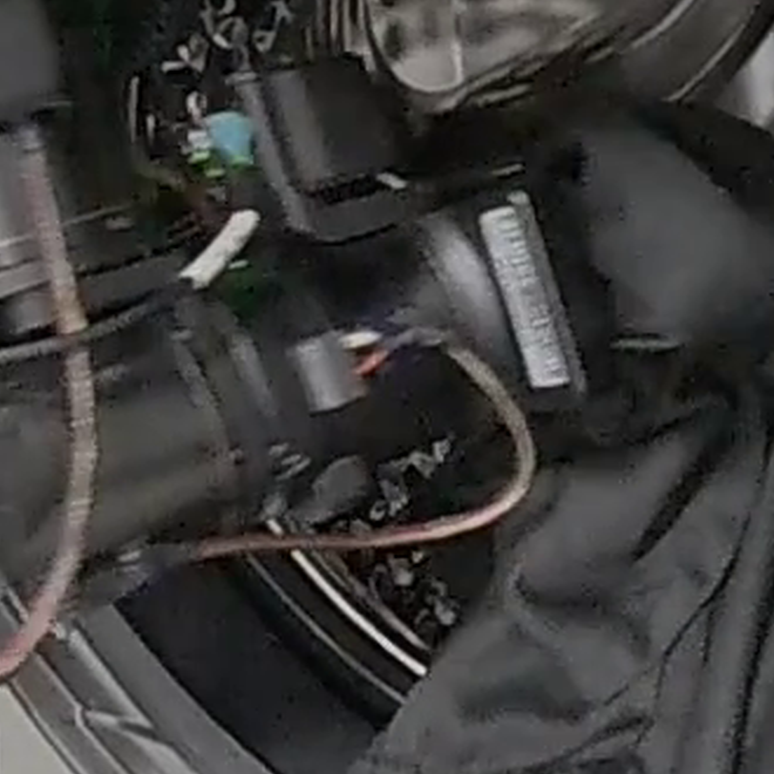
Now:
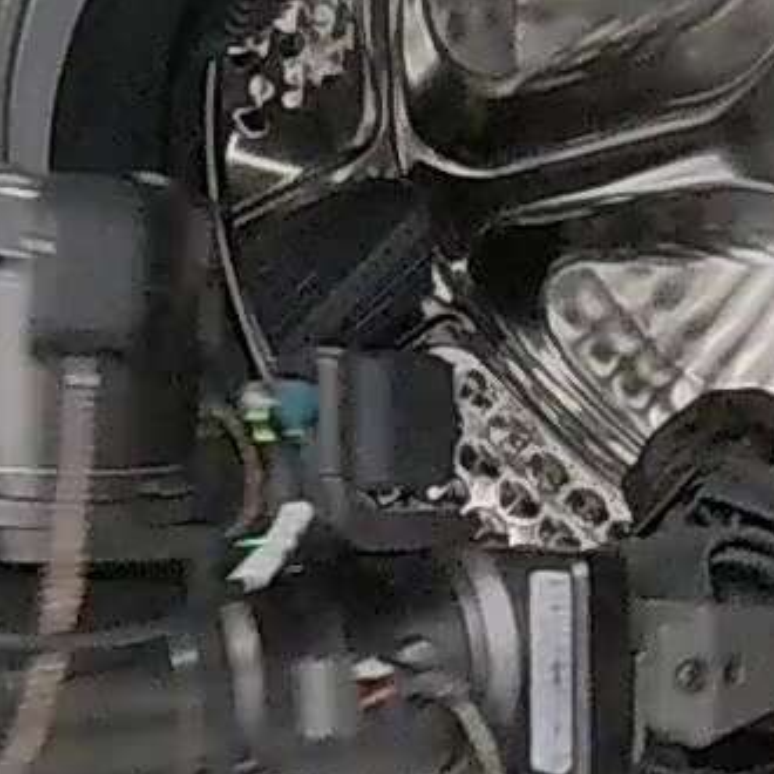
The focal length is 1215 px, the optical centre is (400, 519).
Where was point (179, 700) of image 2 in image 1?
moved
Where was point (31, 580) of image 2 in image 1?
moved
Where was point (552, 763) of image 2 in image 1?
moved
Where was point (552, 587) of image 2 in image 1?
moved
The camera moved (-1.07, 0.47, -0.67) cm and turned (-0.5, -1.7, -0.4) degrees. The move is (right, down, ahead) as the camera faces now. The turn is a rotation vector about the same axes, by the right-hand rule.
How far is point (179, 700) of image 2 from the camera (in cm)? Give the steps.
Same point in image 1: it moved, so can't triangulate
Depth ≈ 22.1 cm
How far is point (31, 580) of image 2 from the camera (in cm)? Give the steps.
Same point in image 1: it moved, so can't triangulate
Depth ≈ 21.4 cm
